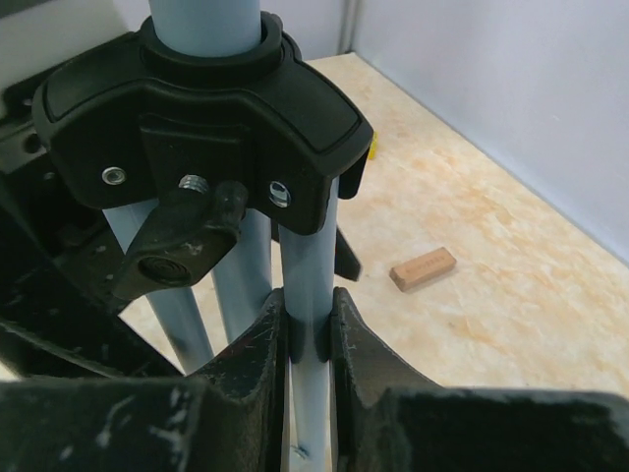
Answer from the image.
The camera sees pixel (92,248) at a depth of 0.151 m.
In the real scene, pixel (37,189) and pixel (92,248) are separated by 0.028 m, point to point.
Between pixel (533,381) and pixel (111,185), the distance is 0.417 m.
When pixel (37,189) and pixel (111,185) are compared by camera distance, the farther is pixel (37,189).
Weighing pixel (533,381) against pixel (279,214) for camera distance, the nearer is pixel (279,214).
